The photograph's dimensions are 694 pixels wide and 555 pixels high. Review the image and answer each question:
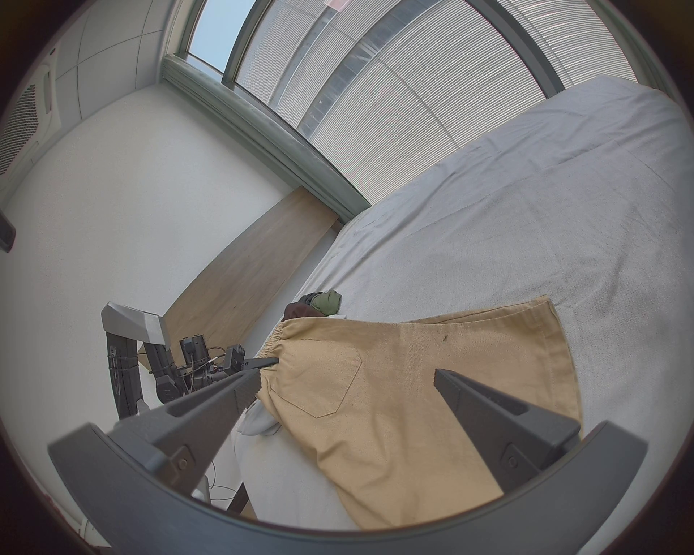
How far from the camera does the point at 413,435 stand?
154 millimetres

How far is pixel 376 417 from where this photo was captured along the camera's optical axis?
0.191m

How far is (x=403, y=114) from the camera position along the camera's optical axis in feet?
2.705

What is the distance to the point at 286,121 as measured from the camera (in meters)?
1.121

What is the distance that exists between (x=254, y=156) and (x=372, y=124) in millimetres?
949

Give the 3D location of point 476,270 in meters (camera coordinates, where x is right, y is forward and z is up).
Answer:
(0.205, 0.259, 0.012)

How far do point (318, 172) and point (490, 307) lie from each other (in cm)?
129.0

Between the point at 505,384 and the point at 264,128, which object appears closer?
the point at 505,384

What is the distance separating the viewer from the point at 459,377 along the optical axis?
0.070 meters

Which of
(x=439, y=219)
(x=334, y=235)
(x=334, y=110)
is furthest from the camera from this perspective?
(x=334, y=235)

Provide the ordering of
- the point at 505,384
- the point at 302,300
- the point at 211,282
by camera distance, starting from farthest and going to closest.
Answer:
the point at 211,282 > the point at 302,300 > the point at 505,384

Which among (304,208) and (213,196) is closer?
(213,196)

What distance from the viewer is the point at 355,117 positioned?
3.098 ft

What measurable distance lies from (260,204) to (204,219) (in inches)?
15.45

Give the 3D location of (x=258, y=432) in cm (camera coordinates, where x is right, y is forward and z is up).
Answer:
(-20.2, 33.0, -35.7)

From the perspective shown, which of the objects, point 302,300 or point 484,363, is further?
point 302,300

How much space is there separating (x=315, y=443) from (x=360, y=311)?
0.998 ft

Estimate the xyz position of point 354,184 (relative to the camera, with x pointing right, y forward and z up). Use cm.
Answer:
(6.4, 128.9, 68.6)

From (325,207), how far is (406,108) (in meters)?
0.876

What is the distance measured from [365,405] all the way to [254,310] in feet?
2.854

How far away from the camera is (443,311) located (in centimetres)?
26.2

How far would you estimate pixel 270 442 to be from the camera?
0.319 meters

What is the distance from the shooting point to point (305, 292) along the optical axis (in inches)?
35.66
